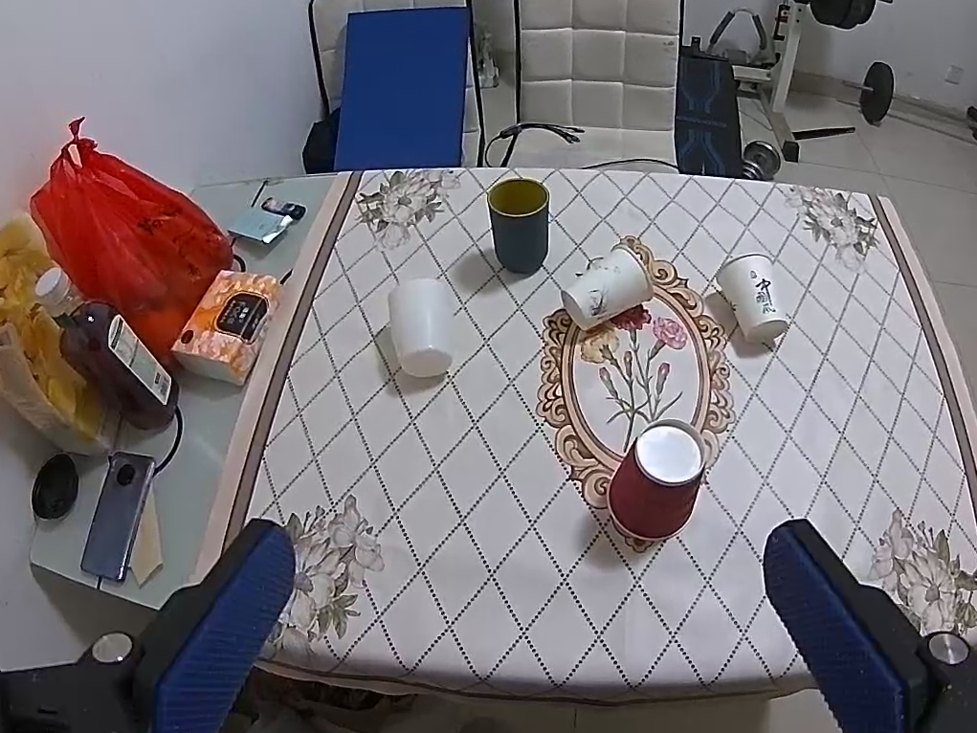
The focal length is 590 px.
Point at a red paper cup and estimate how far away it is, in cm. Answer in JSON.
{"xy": [652, 495], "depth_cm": 48.1}
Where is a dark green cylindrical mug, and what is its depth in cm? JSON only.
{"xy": [519, 201], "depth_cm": 70.2}
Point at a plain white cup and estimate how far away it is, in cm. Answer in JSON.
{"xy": [417, 304], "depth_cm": 63.9}
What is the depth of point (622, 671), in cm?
47.0
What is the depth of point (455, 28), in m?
1.211
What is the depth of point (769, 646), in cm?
47.0
